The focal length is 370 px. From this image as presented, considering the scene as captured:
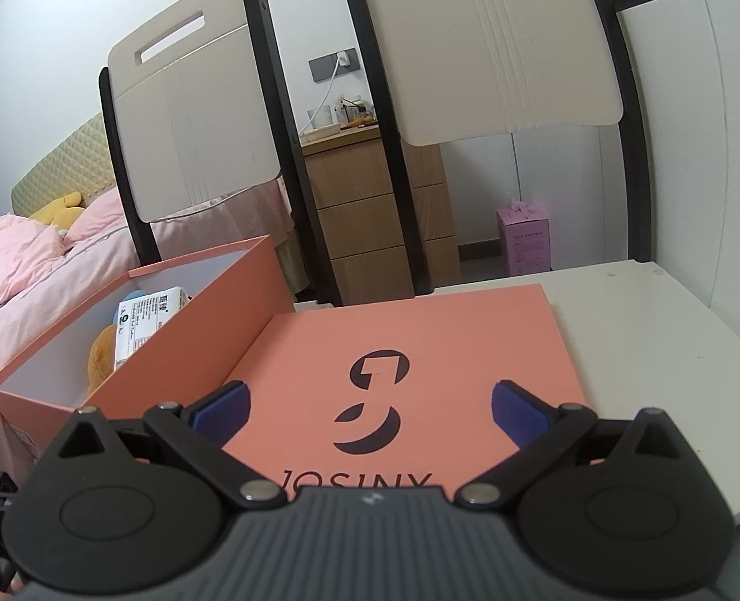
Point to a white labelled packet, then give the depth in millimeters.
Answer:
[145, 317], 351 millimeters

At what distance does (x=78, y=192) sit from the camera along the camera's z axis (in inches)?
50.81

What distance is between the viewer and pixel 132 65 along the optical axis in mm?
428

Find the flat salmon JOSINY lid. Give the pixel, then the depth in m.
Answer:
[405, 352], 0.312 m

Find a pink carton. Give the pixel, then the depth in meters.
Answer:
[524, 239], 1.016 meters

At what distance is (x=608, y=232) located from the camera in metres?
0.58

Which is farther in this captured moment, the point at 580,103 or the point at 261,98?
the point at 261,98

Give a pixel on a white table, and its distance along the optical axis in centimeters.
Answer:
[655,348], 26.4 centimeters

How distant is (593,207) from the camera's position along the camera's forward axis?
0.62m

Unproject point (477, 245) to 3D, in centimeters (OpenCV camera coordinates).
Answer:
(40.9, -20.6, 137.0)

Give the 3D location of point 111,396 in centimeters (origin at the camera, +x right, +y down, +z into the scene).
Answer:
(-17.9, 6.7, 20.9)

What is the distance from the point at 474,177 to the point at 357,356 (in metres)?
1.14

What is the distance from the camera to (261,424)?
0.887 ft

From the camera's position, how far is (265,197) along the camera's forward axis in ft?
3.40

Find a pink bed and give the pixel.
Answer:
(24, 262)

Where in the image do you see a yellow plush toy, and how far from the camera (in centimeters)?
[102, 357], 36.2 centimeters

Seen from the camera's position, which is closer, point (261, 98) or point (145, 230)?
point (261, 98)

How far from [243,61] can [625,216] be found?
61.6 centimetres

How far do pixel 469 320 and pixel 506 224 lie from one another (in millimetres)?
778

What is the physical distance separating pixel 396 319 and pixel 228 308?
0.17 meters

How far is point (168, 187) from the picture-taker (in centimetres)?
50.4

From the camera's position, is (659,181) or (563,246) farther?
(563,246)

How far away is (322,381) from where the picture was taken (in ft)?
1.00
